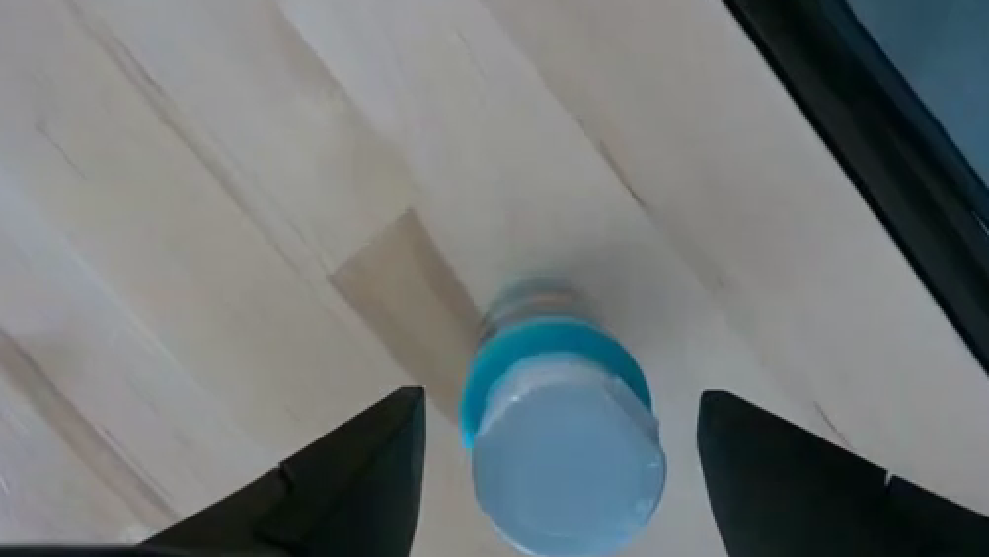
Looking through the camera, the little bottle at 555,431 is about 8.9 centimetres away.
